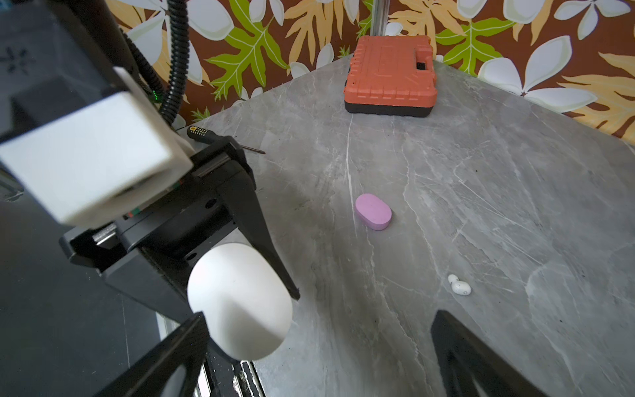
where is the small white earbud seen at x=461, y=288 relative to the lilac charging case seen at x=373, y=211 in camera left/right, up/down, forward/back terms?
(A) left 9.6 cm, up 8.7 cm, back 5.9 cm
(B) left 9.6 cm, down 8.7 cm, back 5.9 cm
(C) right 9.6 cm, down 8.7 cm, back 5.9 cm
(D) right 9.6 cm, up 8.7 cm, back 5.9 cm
(C) right 9.6 cm, down 8.7 cm, back 5.9 cm

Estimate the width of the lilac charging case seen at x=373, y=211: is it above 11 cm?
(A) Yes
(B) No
(B) No

